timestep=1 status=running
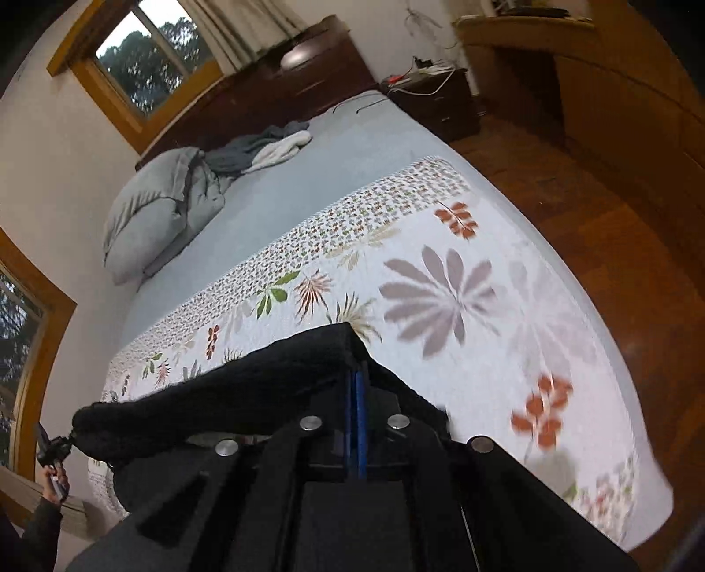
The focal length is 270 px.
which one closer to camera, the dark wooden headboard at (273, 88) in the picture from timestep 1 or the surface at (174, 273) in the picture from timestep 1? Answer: Going with the surface at (174, 273) in the picture from timestep 1.
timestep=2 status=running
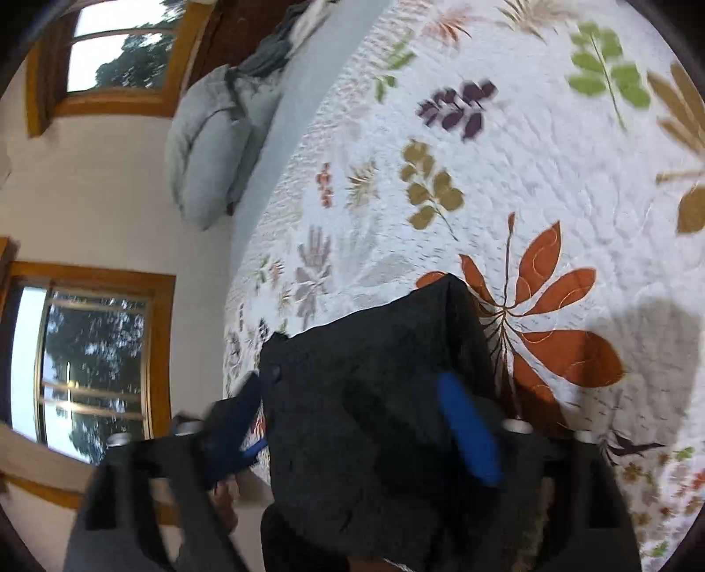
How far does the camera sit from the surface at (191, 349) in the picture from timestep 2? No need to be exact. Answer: Estimated at 1.50 metres.
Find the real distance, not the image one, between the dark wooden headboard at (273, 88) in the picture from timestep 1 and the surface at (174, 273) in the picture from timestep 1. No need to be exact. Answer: The distance is about 1.27 metres.
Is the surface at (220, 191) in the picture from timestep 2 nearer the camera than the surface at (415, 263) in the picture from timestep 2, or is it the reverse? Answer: the surface at (415, 263) in the picture from timestep 2
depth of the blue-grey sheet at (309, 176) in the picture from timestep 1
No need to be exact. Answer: Around 0.83 metres.
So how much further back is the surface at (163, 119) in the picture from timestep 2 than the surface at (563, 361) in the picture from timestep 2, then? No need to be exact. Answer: Roughly 1.25 metres.
